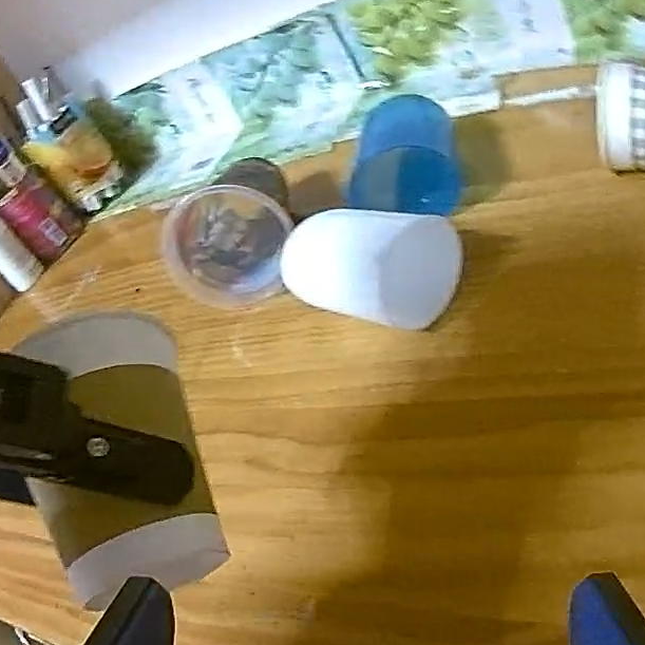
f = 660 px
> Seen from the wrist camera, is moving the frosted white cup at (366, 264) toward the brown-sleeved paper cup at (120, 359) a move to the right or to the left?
left
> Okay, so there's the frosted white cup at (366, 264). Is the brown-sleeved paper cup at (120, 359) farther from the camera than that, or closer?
closer
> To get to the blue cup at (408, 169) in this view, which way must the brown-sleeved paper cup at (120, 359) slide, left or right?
right
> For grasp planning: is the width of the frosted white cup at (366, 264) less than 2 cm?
no
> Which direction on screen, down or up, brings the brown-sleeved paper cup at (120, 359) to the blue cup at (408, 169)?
up
